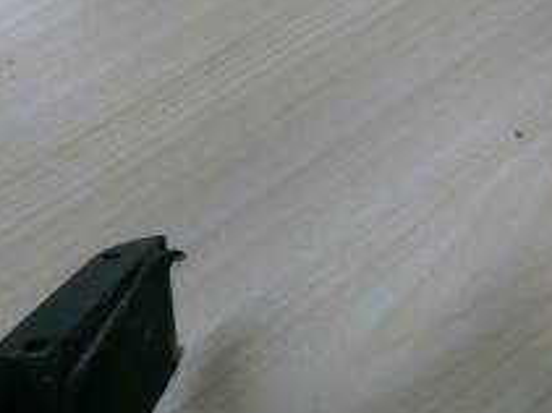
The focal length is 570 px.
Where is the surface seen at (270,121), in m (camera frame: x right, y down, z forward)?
(-0.001, -0.021, 0.142)

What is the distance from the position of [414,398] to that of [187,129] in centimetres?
8.3

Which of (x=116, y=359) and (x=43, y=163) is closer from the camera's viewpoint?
(x=116, y=359)

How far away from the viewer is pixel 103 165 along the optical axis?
0.466 ft

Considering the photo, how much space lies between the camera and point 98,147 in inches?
5.70

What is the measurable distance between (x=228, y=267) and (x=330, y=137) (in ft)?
0.132

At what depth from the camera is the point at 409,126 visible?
13.7 cm

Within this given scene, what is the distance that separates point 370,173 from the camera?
13.2cm

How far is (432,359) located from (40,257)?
0.292 ft

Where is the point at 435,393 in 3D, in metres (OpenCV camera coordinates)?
(0.032, 0.037, 0.109)

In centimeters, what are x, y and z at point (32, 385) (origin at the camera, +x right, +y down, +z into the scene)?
(-2.7, 2.0, 6.5)

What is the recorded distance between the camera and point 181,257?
129 millimetres

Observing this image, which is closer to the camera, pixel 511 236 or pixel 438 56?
pixel 511 236

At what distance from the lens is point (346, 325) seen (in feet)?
0.385

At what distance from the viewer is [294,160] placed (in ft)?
0.448

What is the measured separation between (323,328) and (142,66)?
0.278 ft

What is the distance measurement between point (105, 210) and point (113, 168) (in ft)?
0.036

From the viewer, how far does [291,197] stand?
0.132 meters

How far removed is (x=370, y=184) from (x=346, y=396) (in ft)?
0.158

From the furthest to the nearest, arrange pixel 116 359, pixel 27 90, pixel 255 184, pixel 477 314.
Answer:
pixel 27 90, pixel 255 184, pixel 477 314, pixel 116 359

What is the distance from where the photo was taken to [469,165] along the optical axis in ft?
0.427

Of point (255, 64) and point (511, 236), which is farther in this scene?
point (255, 64)

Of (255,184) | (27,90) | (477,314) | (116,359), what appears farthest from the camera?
(27,90)
